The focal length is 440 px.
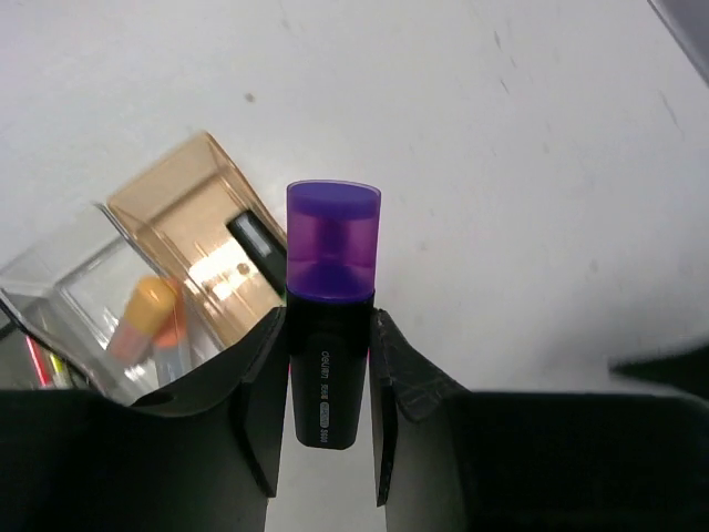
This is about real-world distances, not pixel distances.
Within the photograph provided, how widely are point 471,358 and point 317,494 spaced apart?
16.7cm

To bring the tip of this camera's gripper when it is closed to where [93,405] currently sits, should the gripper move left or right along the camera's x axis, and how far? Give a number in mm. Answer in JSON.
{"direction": "left", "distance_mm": 18}

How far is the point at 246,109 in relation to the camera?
0.357m

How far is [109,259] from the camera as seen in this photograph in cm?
33.0

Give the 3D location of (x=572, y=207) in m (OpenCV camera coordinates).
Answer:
(0.208, -0.057, 0.397)

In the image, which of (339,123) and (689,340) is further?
(689,340)

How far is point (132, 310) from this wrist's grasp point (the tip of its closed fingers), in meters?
0.186

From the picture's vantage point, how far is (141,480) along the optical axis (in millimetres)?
48

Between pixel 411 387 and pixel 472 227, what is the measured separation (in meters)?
0.320

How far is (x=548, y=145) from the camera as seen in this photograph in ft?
1.308

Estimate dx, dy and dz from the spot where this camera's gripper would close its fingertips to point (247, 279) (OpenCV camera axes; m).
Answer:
(-0.073, -0.009, 0.196)

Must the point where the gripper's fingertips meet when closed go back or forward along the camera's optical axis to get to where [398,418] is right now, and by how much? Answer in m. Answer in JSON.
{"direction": "back", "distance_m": 0.092}

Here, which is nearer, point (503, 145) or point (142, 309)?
point (142, 309)

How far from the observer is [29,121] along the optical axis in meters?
0.330

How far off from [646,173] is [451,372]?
0.893 feet

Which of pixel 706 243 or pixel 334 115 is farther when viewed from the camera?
pixel 706 243

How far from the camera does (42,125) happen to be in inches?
13.04

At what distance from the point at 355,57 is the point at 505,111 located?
0.475ft

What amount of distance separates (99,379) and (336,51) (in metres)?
0.324

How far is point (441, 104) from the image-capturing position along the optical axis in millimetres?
385

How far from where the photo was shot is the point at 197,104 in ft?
1.153

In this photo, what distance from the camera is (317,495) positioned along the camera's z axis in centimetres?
33.9

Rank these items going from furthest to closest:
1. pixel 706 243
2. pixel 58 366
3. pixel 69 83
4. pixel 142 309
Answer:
pixel 706 243
pixel 69 83
pixel 58 366
pixel 142 309

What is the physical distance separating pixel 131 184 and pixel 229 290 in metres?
0.107

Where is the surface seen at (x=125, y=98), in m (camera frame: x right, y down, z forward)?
(-0.175, -0.137, 0.343)

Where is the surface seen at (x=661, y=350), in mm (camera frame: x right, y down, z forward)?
(294, 75, 400)

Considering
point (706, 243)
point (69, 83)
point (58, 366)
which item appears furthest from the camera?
point (706, 243)
